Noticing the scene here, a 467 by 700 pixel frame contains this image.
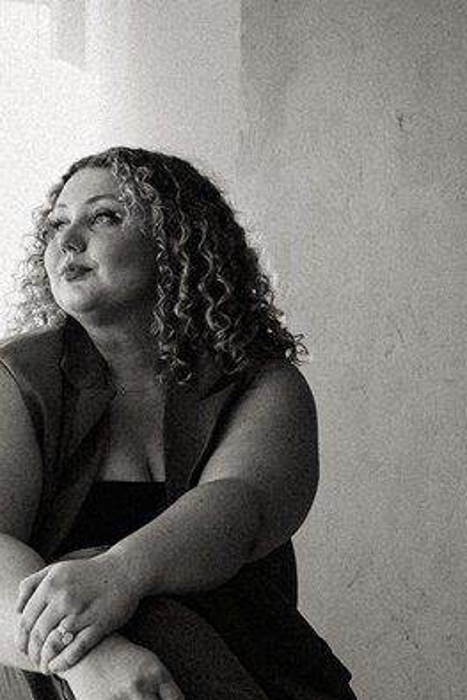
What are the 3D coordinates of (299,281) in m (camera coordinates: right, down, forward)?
(0.13, -0.13, 3.03)

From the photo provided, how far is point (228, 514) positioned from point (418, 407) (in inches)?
34.5

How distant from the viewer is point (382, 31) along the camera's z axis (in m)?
2.85

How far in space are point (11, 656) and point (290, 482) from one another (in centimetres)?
48

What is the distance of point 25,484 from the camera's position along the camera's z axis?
203 cm

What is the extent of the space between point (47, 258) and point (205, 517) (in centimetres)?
55

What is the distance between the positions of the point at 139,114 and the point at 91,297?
1.85 meters

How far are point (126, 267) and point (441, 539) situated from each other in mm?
844

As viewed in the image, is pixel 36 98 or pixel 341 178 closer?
pixel 341 178

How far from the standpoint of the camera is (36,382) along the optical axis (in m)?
2.12

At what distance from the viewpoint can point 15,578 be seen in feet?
6.04

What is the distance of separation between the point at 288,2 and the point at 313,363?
0.70 metres

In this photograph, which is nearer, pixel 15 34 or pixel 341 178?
pixel 341 178

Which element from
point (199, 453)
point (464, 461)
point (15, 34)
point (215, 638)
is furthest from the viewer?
point (15, 34)

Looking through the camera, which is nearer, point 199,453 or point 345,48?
point 199,453

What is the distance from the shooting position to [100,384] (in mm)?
2203

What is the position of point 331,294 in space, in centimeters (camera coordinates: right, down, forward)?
(18, -10, 295)

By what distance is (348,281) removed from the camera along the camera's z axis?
2908 millimetres

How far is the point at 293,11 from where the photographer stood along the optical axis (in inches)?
120

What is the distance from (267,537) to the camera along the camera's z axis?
205cm

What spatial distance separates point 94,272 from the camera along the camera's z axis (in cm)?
222

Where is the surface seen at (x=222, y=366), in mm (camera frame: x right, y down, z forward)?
(-15, 24, 2232)

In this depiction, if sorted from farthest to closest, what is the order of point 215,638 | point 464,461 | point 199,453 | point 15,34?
point 15,34, point 464,461, point 199,453, point 215,638
